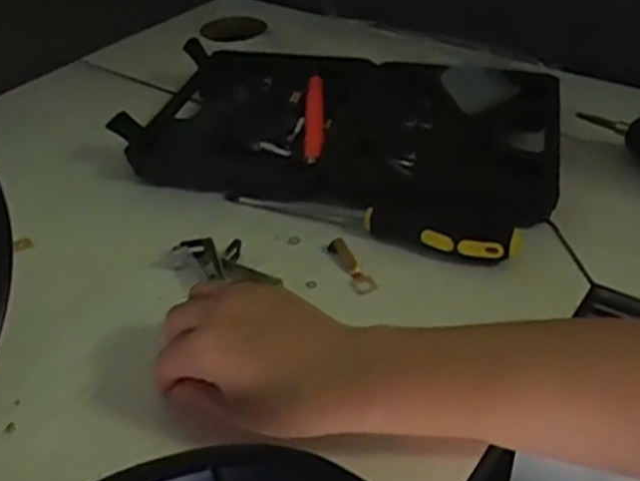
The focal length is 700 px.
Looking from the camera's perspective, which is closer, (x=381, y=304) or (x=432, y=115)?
(x=381, y=304)

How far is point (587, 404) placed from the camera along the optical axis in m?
0.327

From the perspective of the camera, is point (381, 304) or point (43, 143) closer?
point (381, 304)

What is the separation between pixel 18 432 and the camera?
0.396m

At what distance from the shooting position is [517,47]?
68.1cm

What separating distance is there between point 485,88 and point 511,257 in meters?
0.223

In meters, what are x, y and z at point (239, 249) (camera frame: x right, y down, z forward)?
(-0.056, 0.007, 0.495)

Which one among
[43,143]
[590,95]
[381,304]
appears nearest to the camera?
[381,304]

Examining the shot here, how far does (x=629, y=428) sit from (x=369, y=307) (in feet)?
0.589

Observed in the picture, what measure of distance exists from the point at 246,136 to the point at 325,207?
0.369 feet

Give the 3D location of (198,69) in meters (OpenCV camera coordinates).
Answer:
(-0.119, -0.167, 0.689)

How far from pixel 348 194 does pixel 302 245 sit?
5.8 cm

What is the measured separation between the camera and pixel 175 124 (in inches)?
23.85

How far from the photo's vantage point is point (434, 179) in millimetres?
532

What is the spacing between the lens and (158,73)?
710mm

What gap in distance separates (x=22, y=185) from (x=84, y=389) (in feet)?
0.816

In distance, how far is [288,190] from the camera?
1.791 feet

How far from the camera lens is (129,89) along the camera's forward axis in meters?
0.704

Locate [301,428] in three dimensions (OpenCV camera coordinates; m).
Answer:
(-0.009, 0.092, 0.344)

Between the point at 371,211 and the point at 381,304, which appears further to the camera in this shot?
the point at 371,211

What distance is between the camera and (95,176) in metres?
0.590

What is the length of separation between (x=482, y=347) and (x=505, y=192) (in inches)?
7.57

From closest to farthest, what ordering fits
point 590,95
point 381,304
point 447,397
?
1. point 447,397
2. point 381,304
3. point 590,95
